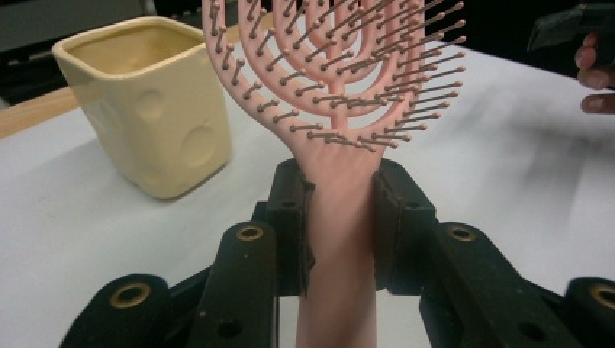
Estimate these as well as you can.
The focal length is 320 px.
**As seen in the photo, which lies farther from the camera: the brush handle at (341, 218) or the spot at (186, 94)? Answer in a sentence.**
The spot at (186, 94) is further.

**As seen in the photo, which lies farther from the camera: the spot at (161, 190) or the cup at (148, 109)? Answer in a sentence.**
The spot at (161, 190) is further.

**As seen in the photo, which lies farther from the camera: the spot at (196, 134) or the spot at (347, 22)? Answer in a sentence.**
The spot at (196, 134) is further.

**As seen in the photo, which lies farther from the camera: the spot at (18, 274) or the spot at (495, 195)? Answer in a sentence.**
The spot at (495, 195) is further.

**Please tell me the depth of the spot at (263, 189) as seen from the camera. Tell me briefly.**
Somewhere near 26.5 cm.

